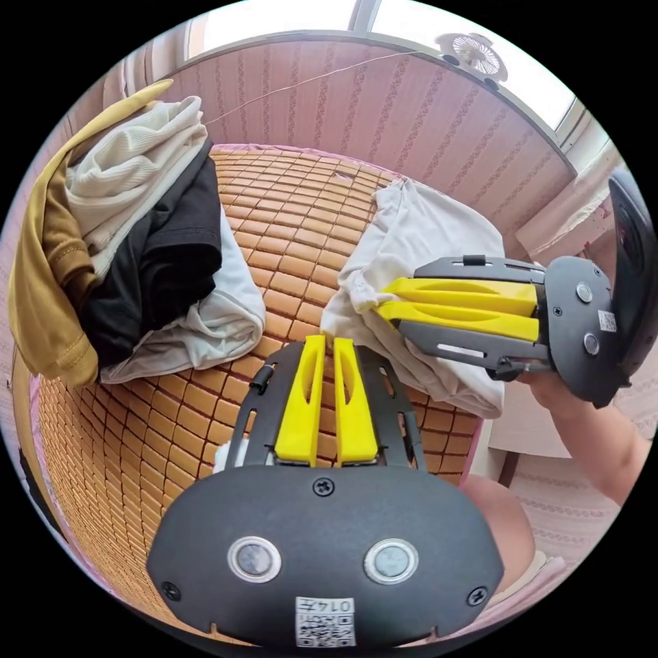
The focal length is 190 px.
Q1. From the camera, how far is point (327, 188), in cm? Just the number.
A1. 26.5

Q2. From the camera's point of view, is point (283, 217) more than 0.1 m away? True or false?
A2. True.

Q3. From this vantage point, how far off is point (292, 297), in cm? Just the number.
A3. 20.1

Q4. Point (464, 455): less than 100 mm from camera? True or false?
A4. False.

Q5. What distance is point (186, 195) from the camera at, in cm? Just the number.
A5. 13.0

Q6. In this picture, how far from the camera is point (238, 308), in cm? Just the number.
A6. 16.4

